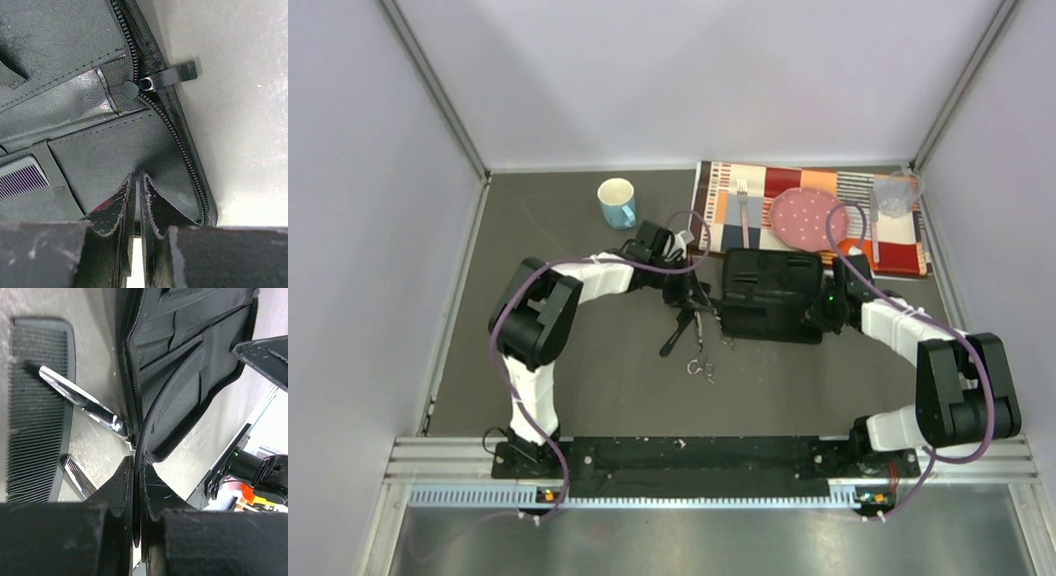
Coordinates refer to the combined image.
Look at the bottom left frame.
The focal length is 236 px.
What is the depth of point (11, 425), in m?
0.115
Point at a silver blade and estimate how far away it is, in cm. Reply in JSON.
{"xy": [81, 401], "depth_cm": 13.2}
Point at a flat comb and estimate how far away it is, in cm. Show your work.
Pixel: (40, 408)
Opposite edges: (8, 408), (73, 411)
Apparent size = √((73 - 8)² + (411 - 408)²) = 65 px
Real size ≈ 3.6 cm
Distance from the camera = focal length × real size / apparent size = 236 × 3.6 / 65 = 13.1 cm
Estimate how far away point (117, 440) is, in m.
0.187
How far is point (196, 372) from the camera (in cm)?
22.1
